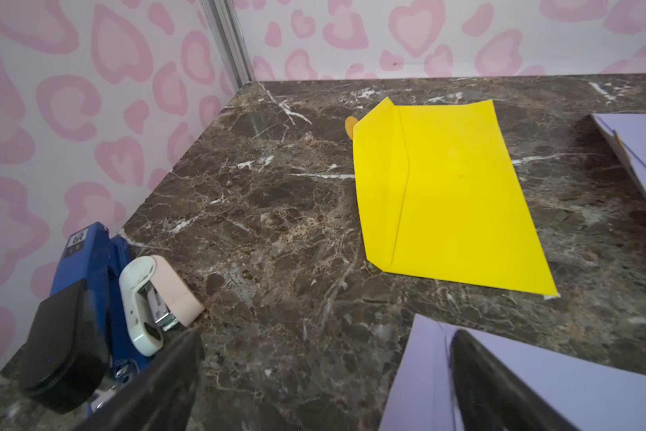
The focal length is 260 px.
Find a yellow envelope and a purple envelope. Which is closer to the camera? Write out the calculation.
Yellow envelope: at (444, 196), depth: about 23.1 cm
Purple envelope: at (566, 388), depth: about 14.1 cm
Comparison: 14.1 < 23.1
Closer: purple envelope
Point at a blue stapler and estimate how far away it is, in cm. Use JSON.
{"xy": [89, 253], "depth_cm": 19.7}
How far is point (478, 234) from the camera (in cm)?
20.4
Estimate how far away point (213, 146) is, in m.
0.34
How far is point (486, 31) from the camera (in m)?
0.35
